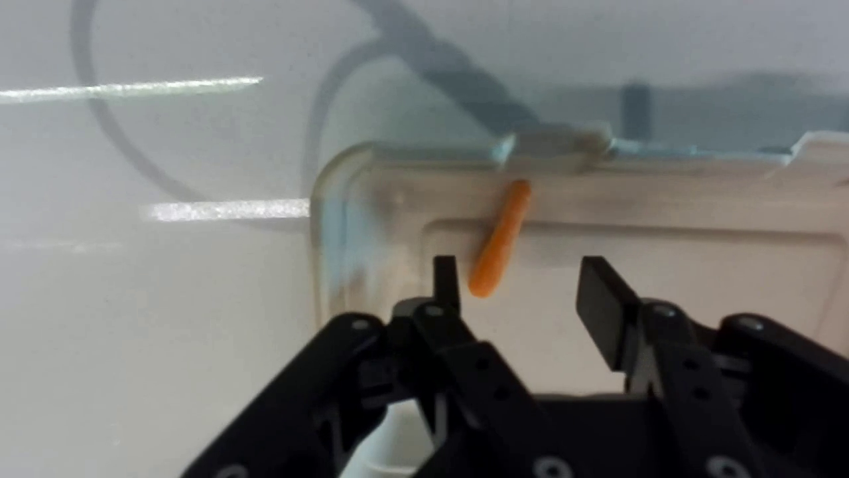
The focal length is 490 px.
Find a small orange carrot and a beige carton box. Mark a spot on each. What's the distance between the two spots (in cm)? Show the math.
Small orange carrot: at (500, 238), depth ≈ 17.6 cm
Beige carton box: at (670, 286), depth ≈ 18.9 cm
Difference across the image ≈ 7.0 cm
Depth difference = 18.9 − 17.6 = 1.3 cm
Total distance = √(difference across the image² + depth difference²) = √(7.0² + 1.3²) = 7.1 cm
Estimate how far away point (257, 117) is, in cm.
16.9
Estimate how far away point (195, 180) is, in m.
0.18
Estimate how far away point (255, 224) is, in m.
0.19
